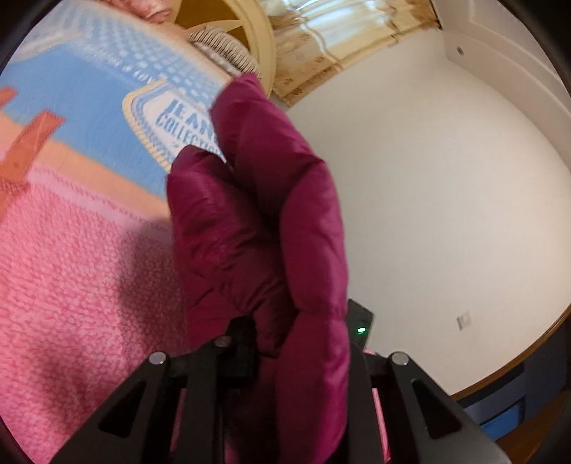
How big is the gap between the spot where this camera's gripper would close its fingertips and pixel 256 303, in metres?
0.04

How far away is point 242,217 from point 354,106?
2.23 m

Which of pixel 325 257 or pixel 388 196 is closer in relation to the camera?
pixel 325 257

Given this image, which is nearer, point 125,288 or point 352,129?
point 125,288

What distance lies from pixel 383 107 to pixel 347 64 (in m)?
0.52

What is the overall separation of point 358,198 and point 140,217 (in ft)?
5.09

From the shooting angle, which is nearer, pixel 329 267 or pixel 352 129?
pixel 329 267

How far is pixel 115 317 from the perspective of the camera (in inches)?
5.62

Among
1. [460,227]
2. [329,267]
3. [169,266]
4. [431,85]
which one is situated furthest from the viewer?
[431,85]

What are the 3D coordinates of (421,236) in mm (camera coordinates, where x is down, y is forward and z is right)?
(-39, 1187, 914)

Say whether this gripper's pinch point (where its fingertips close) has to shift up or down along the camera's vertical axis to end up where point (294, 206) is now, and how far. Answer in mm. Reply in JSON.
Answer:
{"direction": "up", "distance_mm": 49}

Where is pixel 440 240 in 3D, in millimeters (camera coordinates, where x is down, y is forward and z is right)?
(-13, 1098, 1021)

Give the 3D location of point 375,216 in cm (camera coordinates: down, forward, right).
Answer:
(-18.3, 142.1, 67.9)

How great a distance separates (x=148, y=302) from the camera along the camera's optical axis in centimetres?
18.0

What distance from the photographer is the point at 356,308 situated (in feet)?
0.55

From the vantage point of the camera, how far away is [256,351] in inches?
3.15

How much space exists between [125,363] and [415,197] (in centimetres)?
161.2

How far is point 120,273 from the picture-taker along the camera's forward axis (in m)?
0.17

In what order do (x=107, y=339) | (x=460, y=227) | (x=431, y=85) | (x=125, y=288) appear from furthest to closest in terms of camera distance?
(x=431, y=85), (x=460, y=227), (x=125, y=288), (x=107, y=339)

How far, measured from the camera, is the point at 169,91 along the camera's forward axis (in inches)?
15.43

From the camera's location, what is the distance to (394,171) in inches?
55.22

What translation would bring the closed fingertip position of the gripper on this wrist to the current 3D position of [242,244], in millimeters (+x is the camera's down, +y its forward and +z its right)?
(-34, -31, -17)

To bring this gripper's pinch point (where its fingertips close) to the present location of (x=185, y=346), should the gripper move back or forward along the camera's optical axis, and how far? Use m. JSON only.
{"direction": "forward", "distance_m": 0.055}

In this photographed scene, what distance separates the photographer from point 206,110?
508 millimetres

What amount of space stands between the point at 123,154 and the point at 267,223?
266 mm

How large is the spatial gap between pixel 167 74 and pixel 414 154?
1631mm

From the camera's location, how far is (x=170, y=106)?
0.37 metres
